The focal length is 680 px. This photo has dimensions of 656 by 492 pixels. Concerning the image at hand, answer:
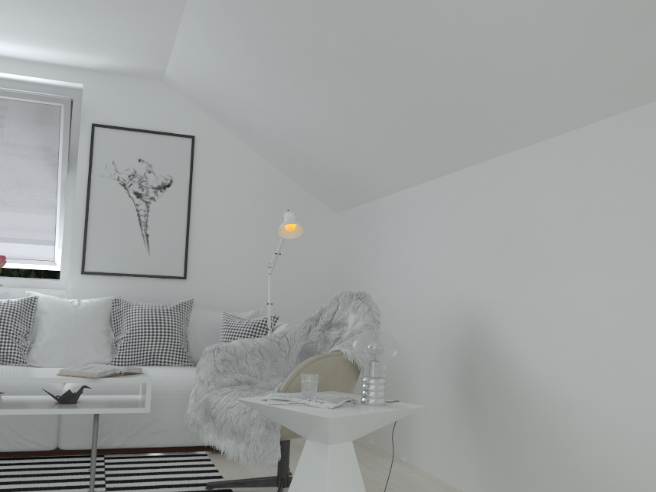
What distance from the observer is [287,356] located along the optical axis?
3479 mm

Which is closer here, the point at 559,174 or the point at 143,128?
the point at 559,174

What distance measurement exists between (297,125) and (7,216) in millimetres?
2303

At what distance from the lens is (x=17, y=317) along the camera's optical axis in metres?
4.19

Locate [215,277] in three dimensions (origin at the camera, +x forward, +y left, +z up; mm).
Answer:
(5071, 837, -234)

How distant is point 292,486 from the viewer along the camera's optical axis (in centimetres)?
252

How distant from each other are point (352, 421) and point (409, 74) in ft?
5.17

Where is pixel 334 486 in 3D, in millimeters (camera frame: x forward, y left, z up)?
(2424, -22, -861)

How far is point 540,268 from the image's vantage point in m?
2.85

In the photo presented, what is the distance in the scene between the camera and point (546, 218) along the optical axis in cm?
283

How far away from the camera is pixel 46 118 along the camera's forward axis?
187 inches

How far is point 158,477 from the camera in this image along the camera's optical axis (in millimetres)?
3360

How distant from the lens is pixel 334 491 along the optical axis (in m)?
2.42

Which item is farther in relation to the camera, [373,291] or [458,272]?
[373,291]

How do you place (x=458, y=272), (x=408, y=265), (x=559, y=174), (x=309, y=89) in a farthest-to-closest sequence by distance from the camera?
(x=408, y=265) > (x=309, y=89) > (x=458, y=272) > (x=559, y=174)

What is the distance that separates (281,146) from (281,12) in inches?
64.4

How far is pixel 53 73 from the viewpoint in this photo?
15.8ft

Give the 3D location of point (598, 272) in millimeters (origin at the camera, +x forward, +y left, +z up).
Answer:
(2514, -1009, -97)

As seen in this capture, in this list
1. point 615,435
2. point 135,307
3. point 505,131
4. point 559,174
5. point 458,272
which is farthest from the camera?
point 135,307

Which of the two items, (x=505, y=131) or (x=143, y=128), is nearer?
(x=505, y=131)

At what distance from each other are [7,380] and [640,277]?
2606 mm

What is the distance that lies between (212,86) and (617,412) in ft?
10.7

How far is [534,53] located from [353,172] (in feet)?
6.87
